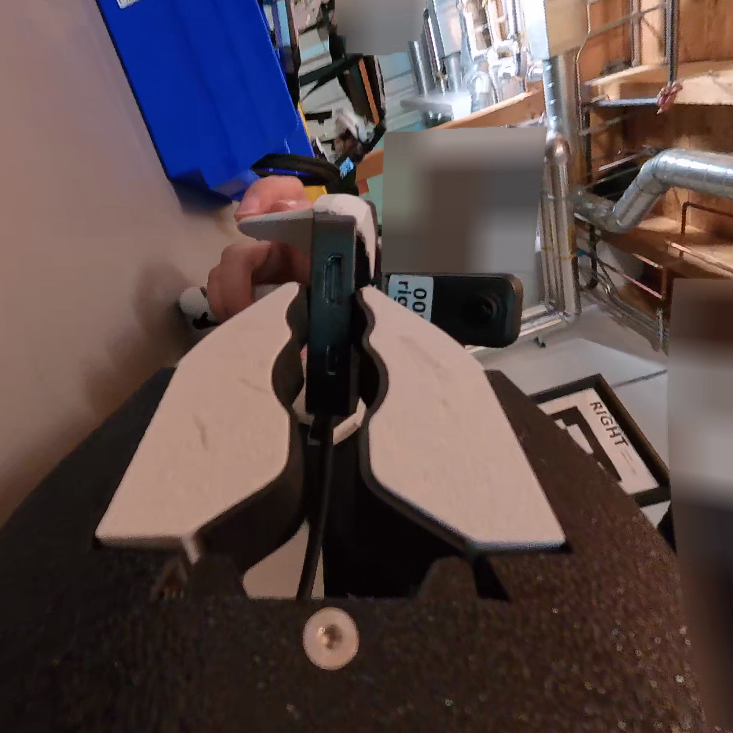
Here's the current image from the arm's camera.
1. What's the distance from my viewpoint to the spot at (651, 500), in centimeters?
78.2 cm
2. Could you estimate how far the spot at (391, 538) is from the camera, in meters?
0.075 m
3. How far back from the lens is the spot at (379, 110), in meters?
2.640 m
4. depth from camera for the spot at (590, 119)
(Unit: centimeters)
381.7 cm
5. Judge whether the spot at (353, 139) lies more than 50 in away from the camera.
yes
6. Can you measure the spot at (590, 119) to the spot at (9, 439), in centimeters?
471.0 cm
